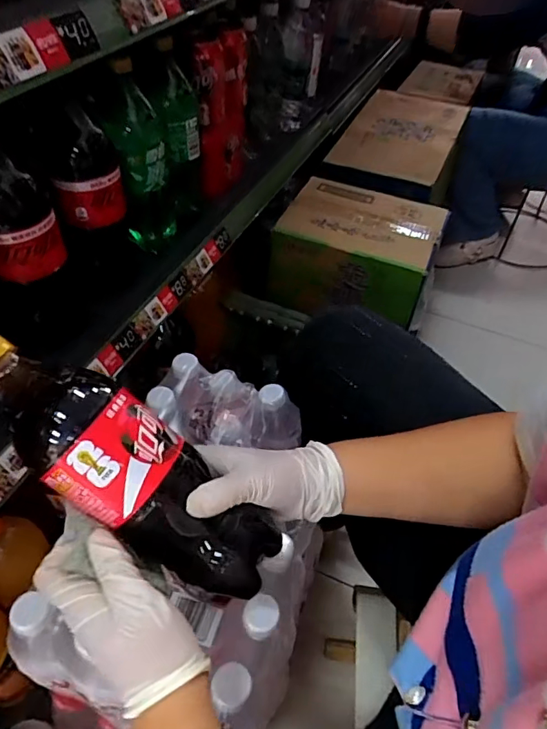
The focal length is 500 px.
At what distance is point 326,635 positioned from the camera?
2.730ft

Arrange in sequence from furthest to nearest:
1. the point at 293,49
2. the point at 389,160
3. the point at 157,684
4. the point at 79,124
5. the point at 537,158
the point at 537,158 → the point at 389,160 → the point at 293,49 → the point at 79,124 → the point at 157,684

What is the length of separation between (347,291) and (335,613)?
56.5cm

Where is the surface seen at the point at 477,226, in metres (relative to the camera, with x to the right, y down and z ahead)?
(0.624, -0.422, 1.539)

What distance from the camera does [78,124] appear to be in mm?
520

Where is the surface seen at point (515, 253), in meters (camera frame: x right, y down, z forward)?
(0.782, -0.358, 1.627)

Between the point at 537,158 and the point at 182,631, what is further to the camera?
the point at 537,158

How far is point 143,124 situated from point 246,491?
18.94 inches

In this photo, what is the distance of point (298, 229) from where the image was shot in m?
0.87

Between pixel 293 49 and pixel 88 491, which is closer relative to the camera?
pixel 88 491

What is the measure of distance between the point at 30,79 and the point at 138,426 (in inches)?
10.48

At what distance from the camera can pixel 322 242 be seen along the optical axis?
854 millimetres

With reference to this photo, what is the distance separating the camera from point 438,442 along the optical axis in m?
0.43

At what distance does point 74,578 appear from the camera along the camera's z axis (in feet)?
1.03

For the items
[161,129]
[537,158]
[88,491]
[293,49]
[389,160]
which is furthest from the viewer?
[537,158]

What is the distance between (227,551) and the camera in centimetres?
36.1

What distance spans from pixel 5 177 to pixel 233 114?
45.0 centimetres

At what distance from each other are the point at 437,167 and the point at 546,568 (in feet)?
3.42

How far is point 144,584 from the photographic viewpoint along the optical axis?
0.30m

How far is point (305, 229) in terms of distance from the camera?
33.98 inches

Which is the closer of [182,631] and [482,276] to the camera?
[182,631]

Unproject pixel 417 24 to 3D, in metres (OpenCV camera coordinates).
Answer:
(0.428, -1.008, 1.492)

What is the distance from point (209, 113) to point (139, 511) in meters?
0.62
